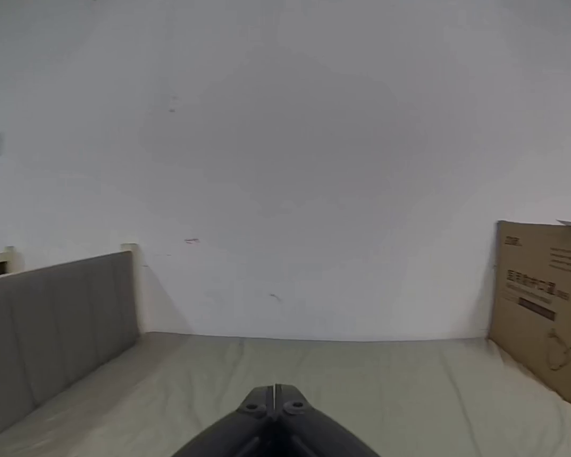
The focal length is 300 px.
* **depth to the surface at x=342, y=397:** 71 cm
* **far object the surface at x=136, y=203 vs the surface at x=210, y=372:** the surface at x=136, y=203
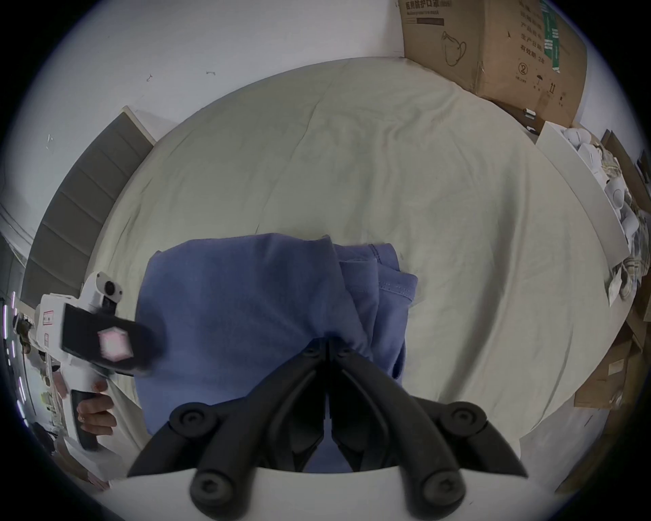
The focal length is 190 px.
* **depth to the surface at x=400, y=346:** 12 cm
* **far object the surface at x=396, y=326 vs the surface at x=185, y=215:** the surface at x=185, y=215
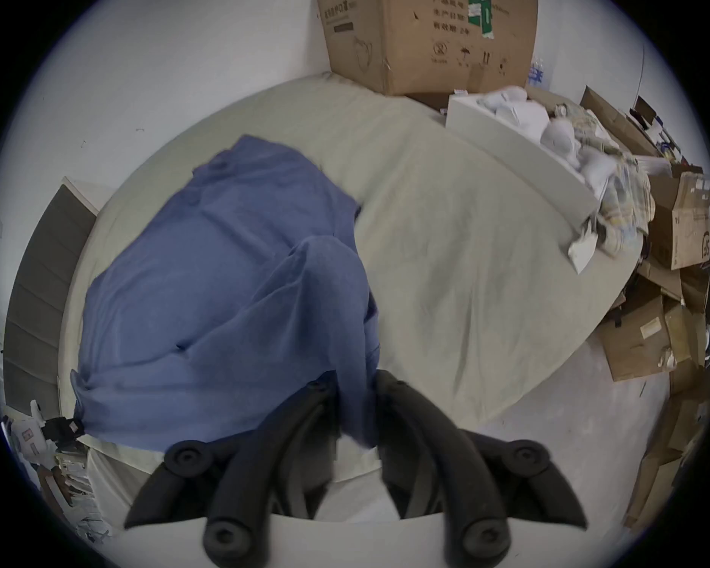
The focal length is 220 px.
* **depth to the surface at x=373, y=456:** 12 cm
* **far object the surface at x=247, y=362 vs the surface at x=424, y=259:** the surface at x=424, y=259
